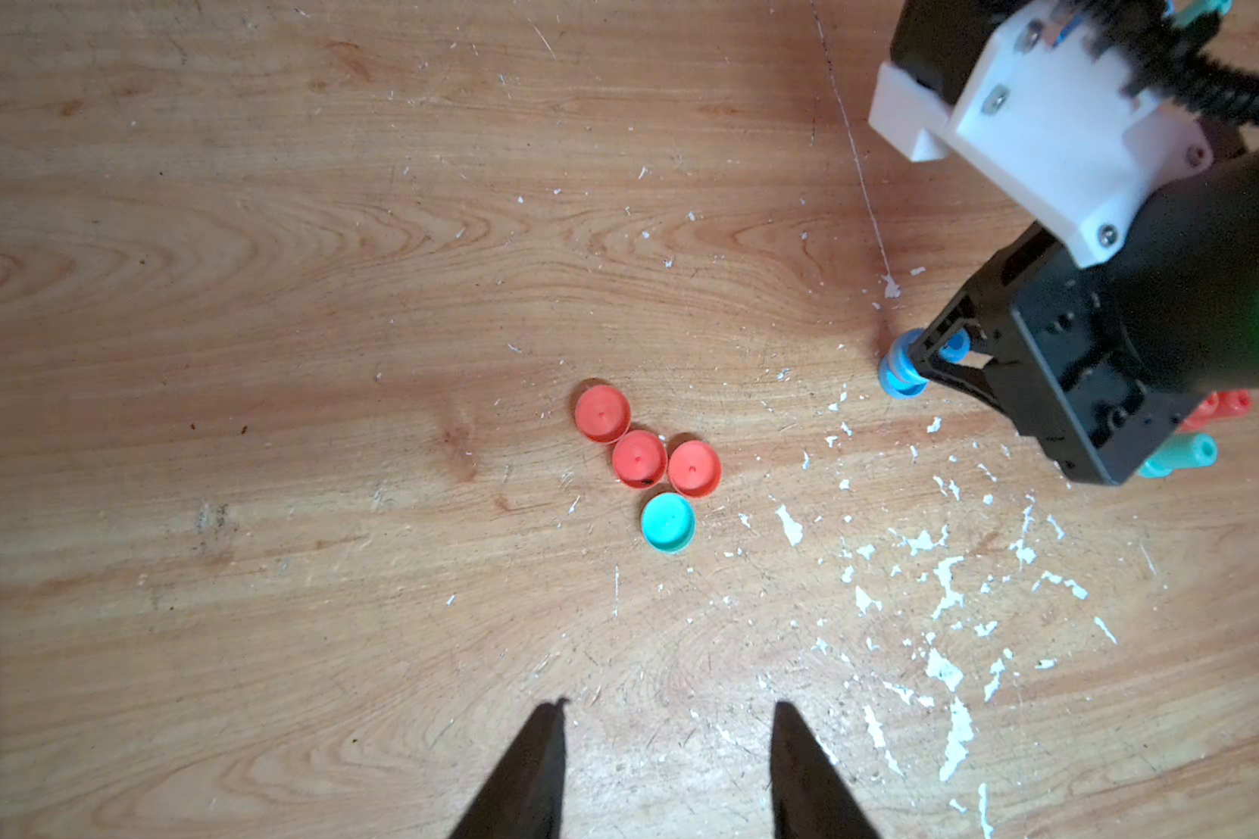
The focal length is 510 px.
object width the round blue plastic cap at (666,522) (m): 0.027
range to the round blue plastic cap at (666,522) (m): 0.246
